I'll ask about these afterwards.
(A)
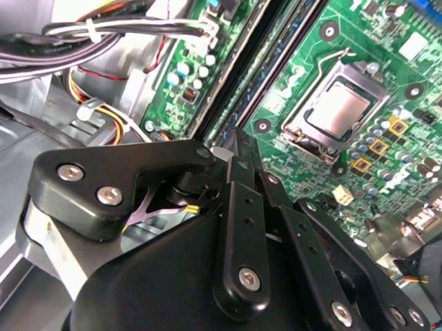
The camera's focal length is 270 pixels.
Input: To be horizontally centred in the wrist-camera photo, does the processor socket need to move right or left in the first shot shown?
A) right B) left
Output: B)
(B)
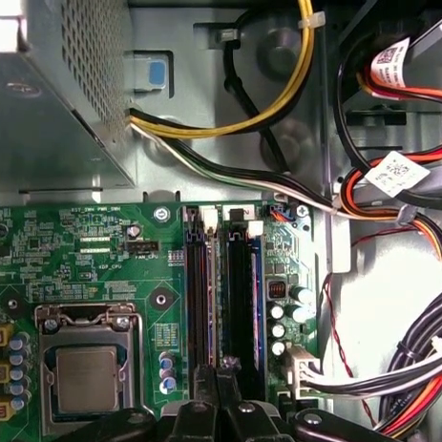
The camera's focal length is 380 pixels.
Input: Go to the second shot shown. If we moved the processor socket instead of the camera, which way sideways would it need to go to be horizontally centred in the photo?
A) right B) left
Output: A)
